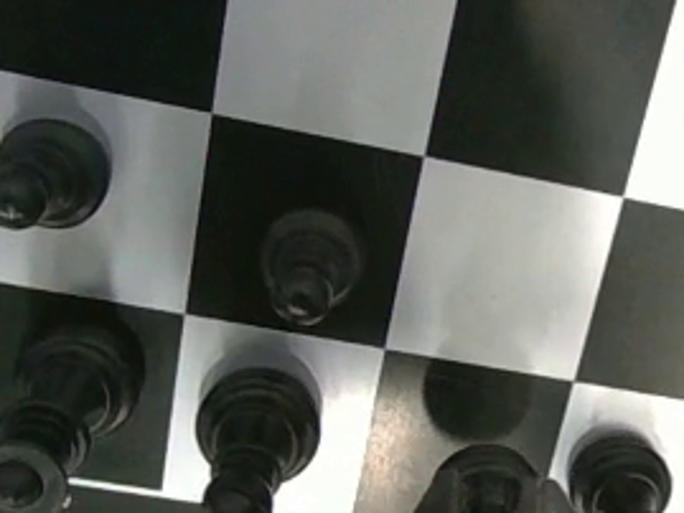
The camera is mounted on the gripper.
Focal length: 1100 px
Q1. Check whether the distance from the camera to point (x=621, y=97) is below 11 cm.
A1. No.

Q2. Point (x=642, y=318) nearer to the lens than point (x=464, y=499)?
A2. No.

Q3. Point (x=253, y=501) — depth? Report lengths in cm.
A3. 14.9 cm.

